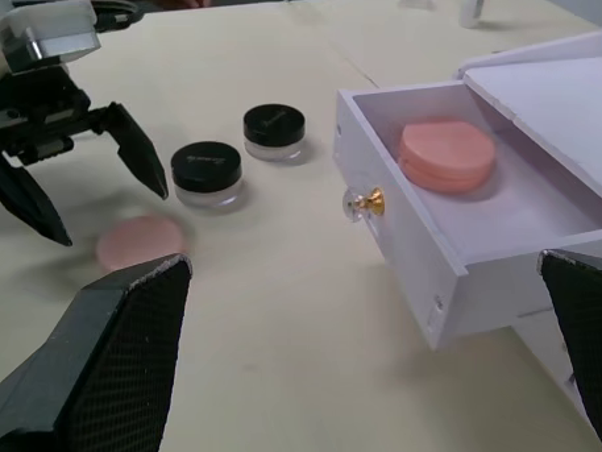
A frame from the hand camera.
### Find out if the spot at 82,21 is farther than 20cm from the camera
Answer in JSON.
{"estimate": true}

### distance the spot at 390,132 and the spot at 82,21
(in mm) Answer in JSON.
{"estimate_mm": 173}

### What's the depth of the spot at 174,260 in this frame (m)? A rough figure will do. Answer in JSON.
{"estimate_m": 0.10}

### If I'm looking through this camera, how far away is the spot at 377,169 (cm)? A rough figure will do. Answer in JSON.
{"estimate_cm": 25}

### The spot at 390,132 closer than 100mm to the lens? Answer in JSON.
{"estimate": false}

